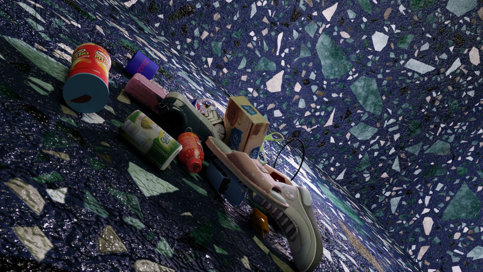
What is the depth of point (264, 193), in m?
0.824
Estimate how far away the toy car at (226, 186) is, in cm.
85.1
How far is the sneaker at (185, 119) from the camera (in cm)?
94.5
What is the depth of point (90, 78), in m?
0.698
